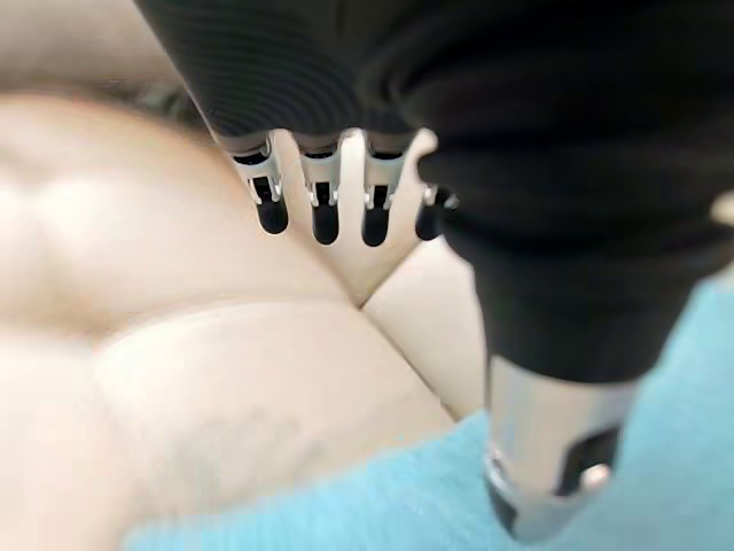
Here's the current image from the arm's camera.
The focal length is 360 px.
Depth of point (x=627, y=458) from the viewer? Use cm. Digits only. 19.3
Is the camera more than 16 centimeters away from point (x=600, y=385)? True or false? False.
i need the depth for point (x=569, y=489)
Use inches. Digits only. 3.6
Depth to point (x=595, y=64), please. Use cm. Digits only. 3.8
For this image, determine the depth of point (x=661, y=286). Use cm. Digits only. 4.9
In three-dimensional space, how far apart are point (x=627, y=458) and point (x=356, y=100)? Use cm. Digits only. 22.4
